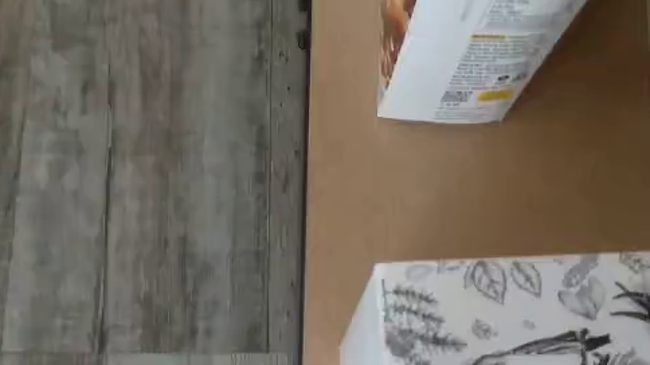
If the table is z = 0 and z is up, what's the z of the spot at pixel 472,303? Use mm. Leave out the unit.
184
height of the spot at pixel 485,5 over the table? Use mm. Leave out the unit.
110
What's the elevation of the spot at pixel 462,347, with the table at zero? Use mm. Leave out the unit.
184
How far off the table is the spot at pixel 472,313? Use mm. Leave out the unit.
184
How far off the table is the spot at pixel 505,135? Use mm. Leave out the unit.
0
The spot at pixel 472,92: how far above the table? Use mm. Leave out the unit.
40
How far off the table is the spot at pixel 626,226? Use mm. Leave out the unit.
0
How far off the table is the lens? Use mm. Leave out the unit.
349
